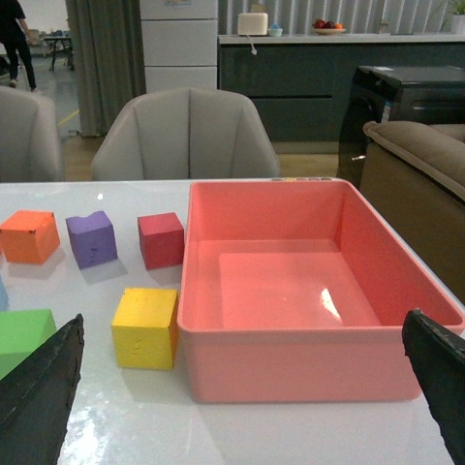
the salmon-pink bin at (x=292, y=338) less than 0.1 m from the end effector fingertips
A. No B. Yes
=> A
